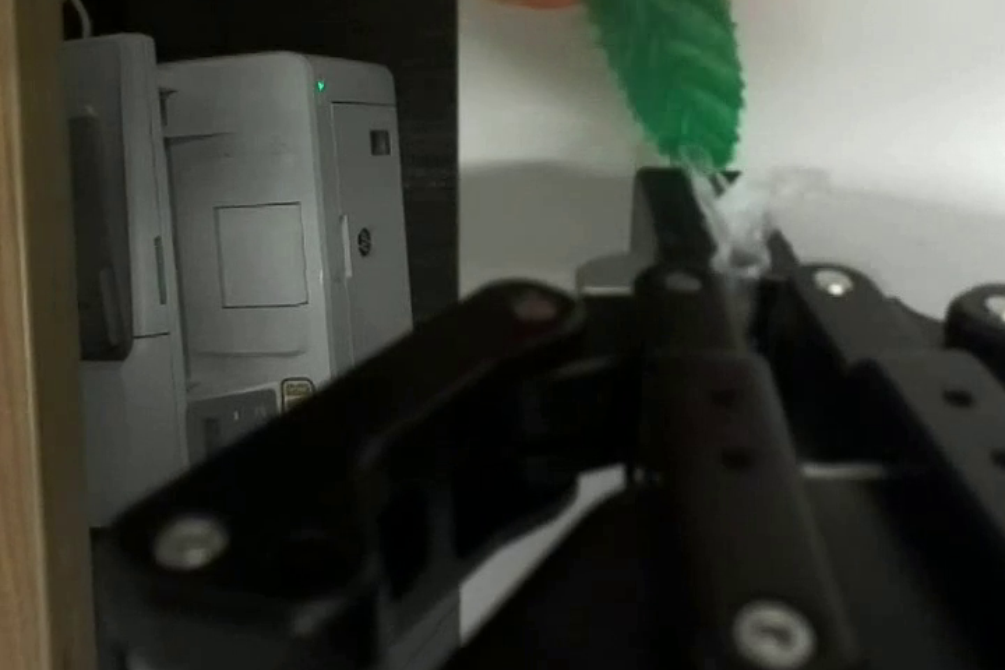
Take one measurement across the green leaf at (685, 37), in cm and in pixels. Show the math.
True size ≈ 2.0 cm
Edge pixels: (611, 68), (732, 19)
Size in pixels = √((732 − 611)² + (68 − 19)²) = 131 px
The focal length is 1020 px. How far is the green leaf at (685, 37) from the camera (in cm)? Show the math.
Depth = focal length × true size ÷ size in pixels = 1020 × 2.0 ÷ 131 = 15.6 cm
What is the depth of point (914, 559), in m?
0.086
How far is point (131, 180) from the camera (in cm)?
84.0
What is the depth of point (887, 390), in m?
0.098
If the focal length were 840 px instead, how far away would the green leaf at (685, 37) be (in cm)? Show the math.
Depth = focal length × true size ÷ size in pixels = 840 × 2.0 ÷ 131 = 12.8 cm
